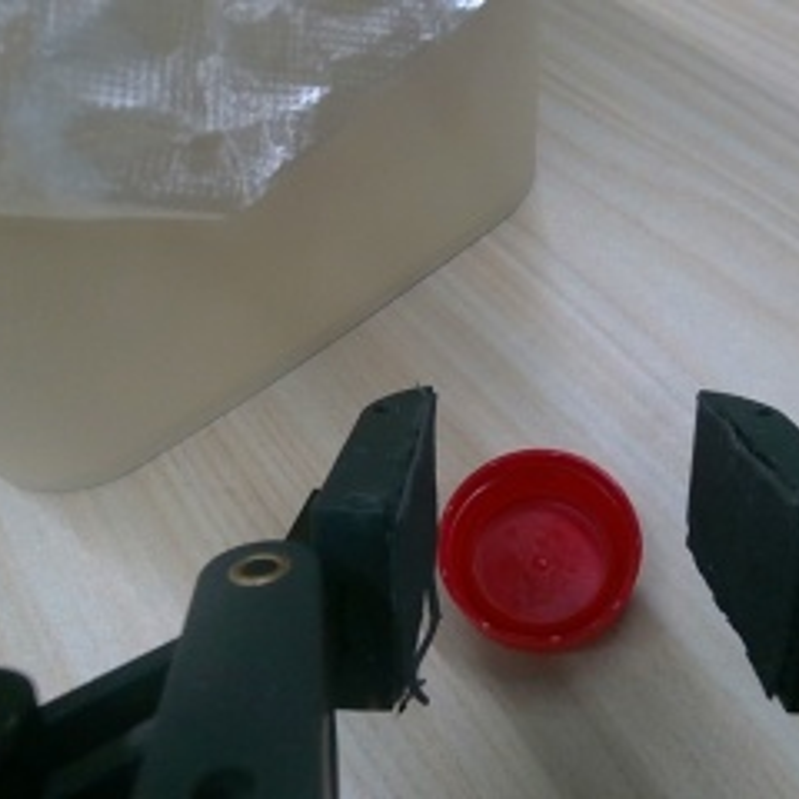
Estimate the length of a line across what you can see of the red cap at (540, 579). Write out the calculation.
Physical size ≈ 3.2 cm
Edge pixels: (540, 451), (540, 650)
Size in pixels = 650 - 451 = 199 px
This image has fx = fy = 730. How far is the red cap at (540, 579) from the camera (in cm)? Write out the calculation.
Distance = focal length × physical size / size in pixels = 730 × 3.2 / 199 = 11.7 cm
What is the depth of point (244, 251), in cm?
11.8
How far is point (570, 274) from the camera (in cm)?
15.9
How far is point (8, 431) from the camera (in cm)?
11.6
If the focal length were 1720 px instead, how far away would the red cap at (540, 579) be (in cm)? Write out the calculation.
Distance = focal length × physical size / size in pixels = 1720 × 3.2 / 199 = 27.7 cm
